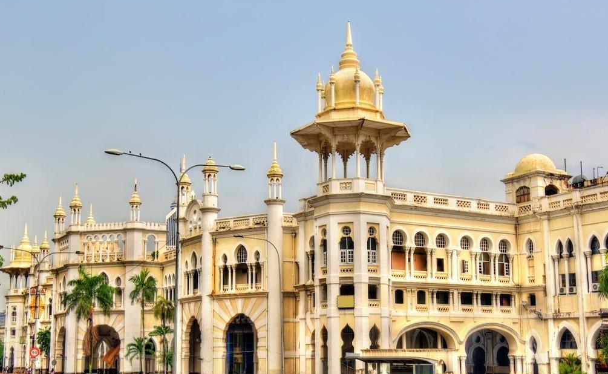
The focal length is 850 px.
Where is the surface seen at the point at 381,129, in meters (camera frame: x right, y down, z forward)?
(4.66, -3.48, 51.04)

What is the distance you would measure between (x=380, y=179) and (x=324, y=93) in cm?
659

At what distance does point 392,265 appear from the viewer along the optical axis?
5171 centimetres

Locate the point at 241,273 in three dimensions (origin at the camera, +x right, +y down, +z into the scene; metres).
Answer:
(-4.50, 6.28, 61.43)

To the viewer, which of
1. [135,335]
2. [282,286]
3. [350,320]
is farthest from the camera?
[135,335]

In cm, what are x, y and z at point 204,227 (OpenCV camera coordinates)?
(-721, 291, 6150)

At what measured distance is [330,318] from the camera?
48.8 meters

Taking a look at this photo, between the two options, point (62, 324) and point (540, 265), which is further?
point (62, 324)

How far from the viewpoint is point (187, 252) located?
64.7 m

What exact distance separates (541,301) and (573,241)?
4.67m

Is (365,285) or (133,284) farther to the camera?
(133,284)

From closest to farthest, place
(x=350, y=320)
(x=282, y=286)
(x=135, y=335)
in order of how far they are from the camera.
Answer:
(x=350, y=320) → (x=282, y=286) → (x=135, y=335)

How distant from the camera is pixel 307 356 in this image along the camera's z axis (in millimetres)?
54320

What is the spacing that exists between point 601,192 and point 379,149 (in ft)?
44.9

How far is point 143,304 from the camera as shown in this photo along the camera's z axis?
221ft

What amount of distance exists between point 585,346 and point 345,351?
47.8 ft

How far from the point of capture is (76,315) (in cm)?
7367

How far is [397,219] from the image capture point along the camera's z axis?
52.4 m

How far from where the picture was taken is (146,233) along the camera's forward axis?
76000 millimetres

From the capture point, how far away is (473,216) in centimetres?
5508

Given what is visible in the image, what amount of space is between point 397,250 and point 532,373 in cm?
1208

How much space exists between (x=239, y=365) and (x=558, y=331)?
2316cm
